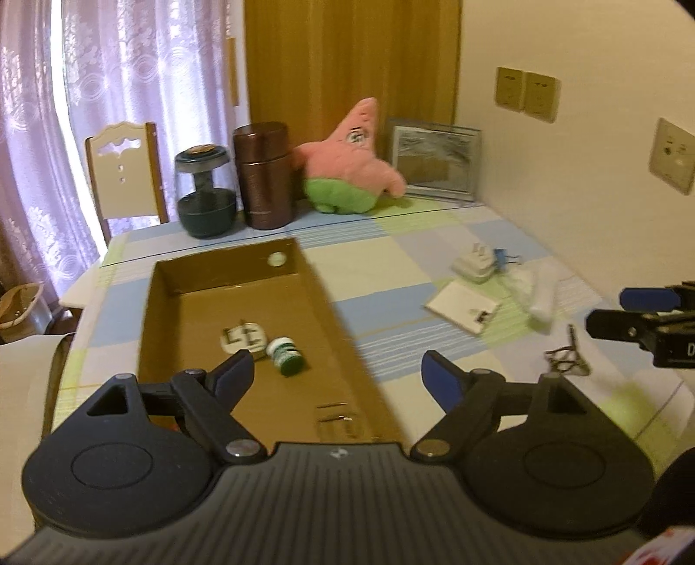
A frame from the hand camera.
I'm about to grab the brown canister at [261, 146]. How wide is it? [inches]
roughly 3.9 inches
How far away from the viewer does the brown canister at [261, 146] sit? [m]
roughly 0.523 metres
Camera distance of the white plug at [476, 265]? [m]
roughly 0.463 metres
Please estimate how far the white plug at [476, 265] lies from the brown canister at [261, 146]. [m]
roughly 0.407 metres
